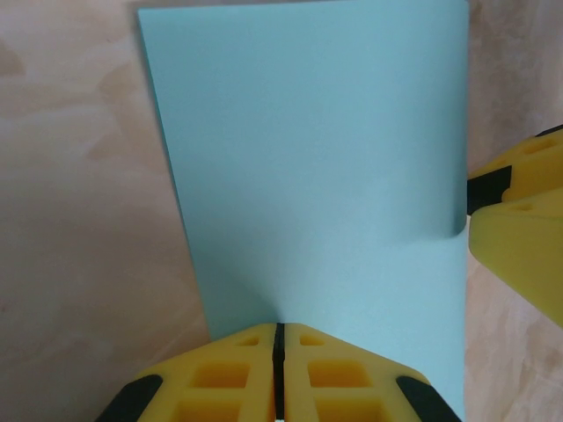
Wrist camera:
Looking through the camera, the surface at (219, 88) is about 7.7 cm away.
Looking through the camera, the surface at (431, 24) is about 11.5 cm away.
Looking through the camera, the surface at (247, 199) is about 8.4 cm away.
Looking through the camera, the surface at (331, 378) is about 7.2 cm away.
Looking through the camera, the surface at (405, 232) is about 11.7 cm away.
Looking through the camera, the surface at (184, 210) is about 7.7 cm away.
